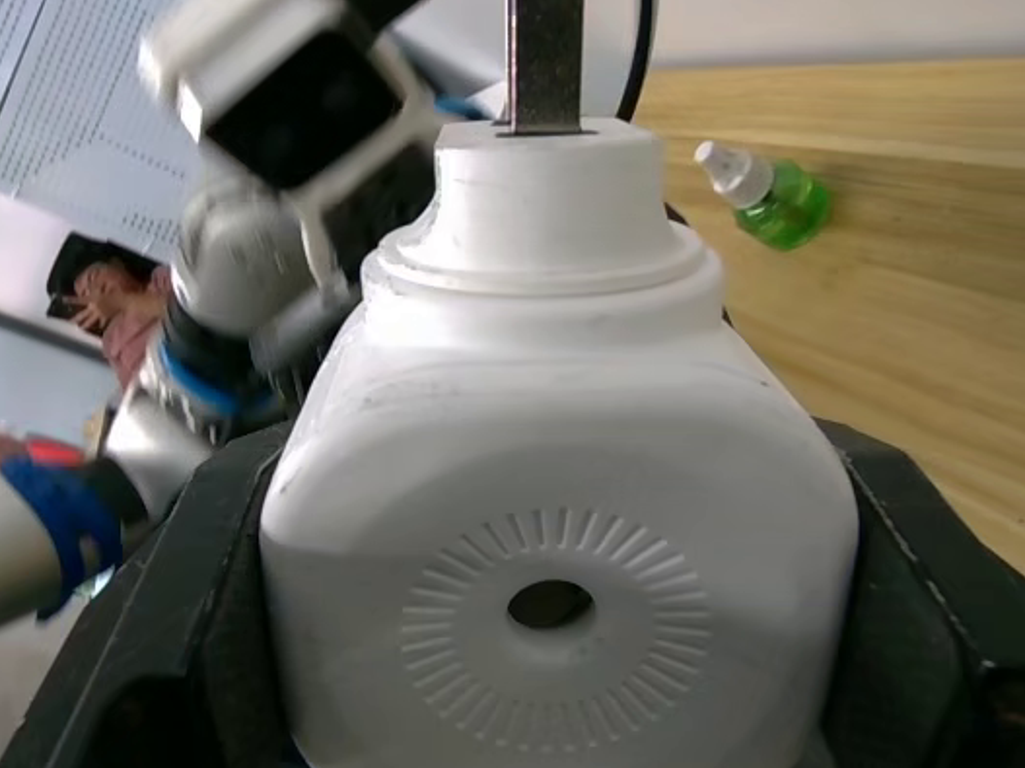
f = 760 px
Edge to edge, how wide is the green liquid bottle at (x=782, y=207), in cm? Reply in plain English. The span of the green liquid bottle at (x=782, y=207) from edge to edge is 3.7 cm.
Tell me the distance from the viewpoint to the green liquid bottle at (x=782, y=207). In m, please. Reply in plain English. Seen from the camera, the green liquid bottle at (x=782, y=207) lies at a depth of 0.395 m.
